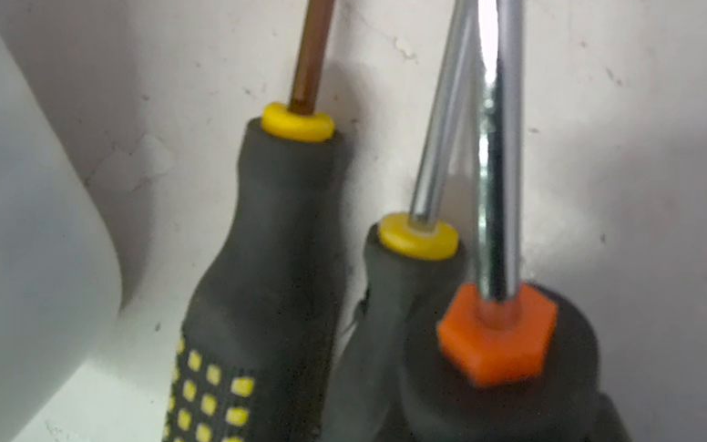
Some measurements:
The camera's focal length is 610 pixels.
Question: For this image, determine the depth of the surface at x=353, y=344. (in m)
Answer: 0.117 metres.

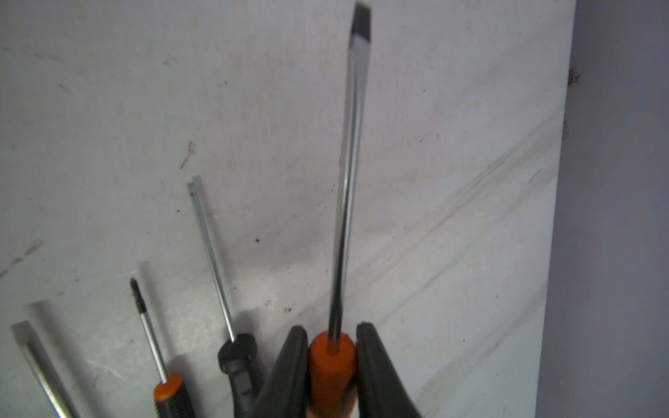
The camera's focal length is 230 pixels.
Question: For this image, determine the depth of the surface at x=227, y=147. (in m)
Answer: 0.109 metres.

